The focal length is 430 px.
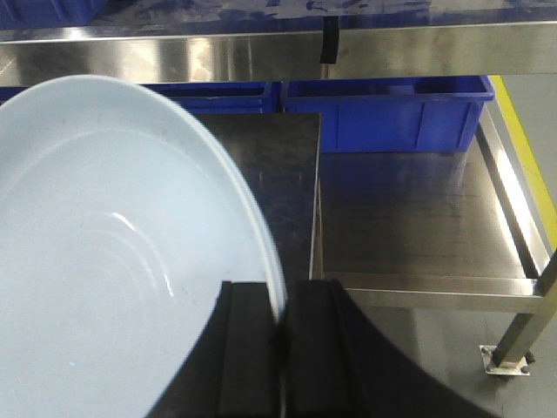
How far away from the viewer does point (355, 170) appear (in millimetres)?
1091

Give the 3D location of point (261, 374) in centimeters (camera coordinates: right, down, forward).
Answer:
(-0.3, 3.4, 8.1)

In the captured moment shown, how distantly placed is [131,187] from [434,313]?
45.74 inches

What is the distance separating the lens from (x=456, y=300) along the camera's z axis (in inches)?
31.48

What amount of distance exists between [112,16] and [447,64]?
0.42 meters

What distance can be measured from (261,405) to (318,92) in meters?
1.09

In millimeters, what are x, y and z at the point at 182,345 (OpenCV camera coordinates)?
(-33, 53, 153)

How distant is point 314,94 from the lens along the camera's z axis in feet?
3.63

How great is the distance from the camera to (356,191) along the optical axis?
1.03 metres

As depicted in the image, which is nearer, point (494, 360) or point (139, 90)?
point (139, 90)

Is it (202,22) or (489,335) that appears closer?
(202,22)

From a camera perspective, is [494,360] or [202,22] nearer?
[202,22]

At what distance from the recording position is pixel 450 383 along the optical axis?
1045 millimetres

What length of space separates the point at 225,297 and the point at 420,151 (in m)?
1.07

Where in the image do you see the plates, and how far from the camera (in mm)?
(114, 245), 169 mm

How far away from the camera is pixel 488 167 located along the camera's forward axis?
1.04 meters

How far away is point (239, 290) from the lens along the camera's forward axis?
0.11 meters

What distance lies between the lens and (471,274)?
83.2 centimetres
